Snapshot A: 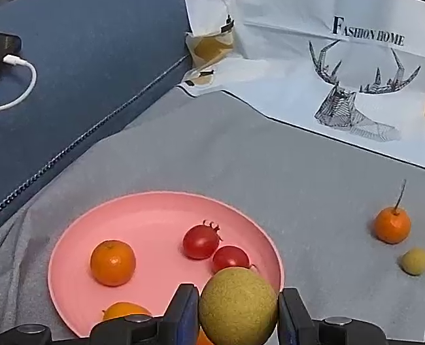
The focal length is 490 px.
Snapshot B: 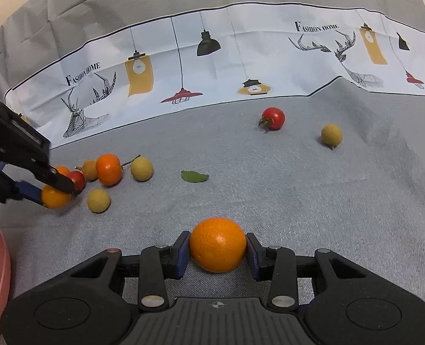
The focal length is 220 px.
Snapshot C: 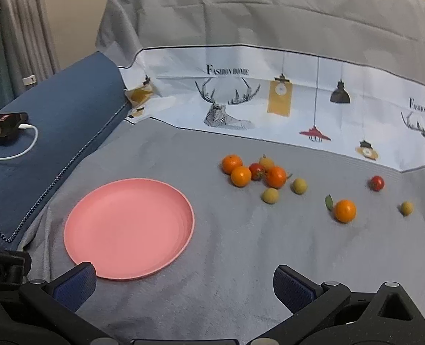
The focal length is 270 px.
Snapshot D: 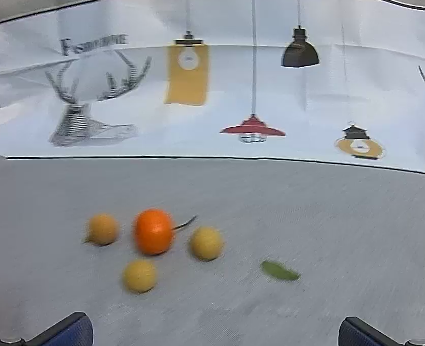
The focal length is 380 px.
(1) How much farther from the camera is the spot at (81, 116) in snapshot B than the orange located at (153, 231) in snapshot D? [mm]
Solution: 118 millimetres.
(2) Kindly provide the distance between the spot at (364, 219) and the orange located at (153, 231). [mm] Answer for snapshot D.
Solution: Roughly 203 millimetres.
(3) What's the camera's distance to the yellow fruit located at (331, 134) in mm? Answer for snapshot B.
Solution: Roughly 234 millimetres.
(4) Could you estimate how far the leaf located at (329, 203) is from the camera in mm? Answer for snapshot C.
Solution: Roughly 463 millimetres.
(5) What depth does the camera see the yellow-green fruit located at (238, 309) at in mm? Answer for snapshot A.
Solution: Roughly 133 millimetres.
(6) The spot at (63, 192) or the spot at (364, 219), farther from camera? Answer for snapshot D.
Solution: The spot at (63, 192).
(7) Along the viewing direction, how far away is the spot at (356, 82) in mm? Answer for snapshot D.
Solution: Roughly 538 millimetres.
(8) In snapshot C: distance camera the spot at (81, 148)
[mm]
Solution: Roughly 526 millimetres.
